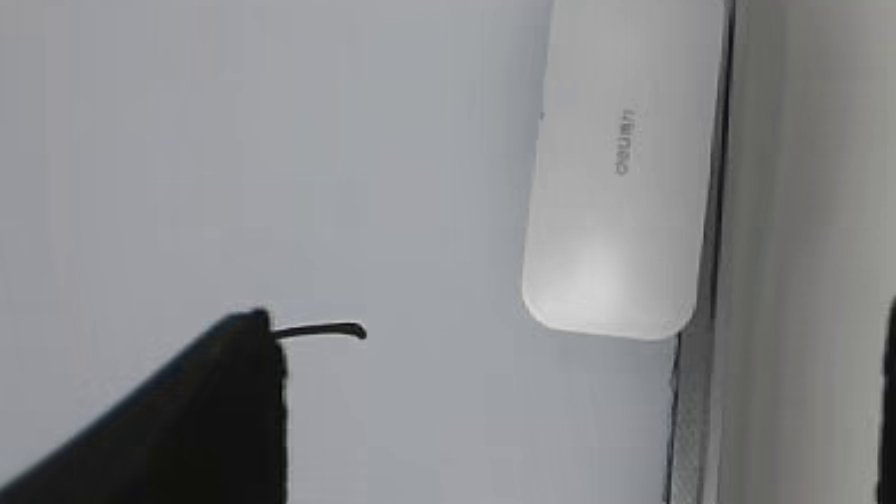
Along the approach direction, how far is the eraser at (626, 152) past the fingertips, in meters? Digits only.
0.273
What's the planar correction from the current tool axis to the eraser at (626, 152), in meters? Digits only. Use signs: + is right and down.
0.022, 0.098
